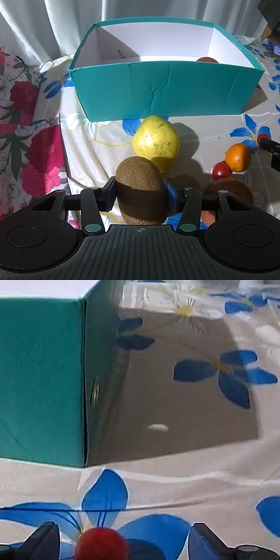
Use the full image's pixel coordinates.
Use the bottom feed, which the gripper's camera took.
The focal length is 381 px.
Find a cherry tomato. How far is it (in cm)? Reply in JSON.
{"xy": [102, 552], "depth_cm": 17.5}
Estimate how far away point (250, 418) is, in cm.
29.1
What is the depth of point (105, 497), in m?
0.225
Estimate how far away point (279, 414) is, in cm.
29.8
